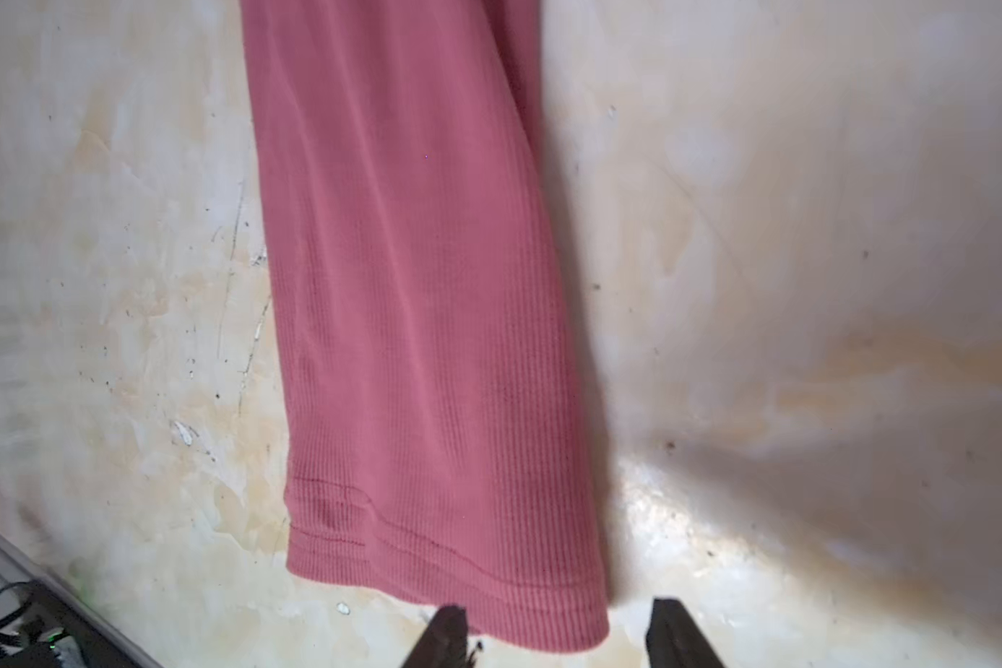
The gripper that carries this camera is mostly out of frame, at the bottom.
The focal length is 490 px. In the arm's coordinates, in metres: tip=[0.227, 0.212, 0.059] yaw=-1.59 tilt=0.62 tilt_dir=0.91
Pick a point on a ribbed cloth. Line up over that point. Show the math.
Ribbed cloth: pixel (441, 482)
Where the gripper would land: (635, 541)
Offset right in the picture ~ -0.055 m
Offset up in the picture ~ 0.011 m
Picture right, in the arm's axes = (cos(yaw), sin(yaw)) = (cos(-1.59), sin(-1.59)) = (-0.019, -1.000)
Picture up, in the arm's axes = (-sin(yaw), cos(yaw)) = (1.000, -0.019)
Move = offset right * picture right + offset up * picture up = -0.055 * (-0.019, -1.000) + 0.011 * (1.000, -0.019) = (0.012, 0.055) m
Target = tip + move = (0.227, 0.212) + (0.012, 0.055) = (0.239, 0.267) m
Distance to move = sqrt(0.012**2 + 0.055**2) = 0.056 m
Already lined up (within 0.02 m)? 0.056 >= 0.02, so no
